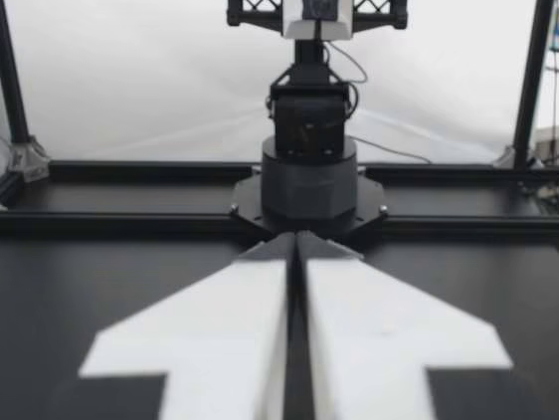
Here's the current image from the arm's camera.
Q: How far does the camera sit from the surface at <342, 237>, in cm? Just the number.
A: 68.8
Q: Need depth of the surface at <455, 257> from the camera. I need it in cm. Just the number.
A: 70.6
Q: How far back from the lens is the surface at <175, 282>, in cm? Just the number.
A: 66.8
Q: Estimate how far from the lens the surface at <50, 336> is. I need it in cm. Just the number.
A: 59.2
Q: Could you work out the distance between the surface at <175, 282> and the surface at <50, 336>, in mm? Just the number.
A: 134
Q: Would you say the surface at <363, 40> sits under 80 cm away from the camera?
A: no
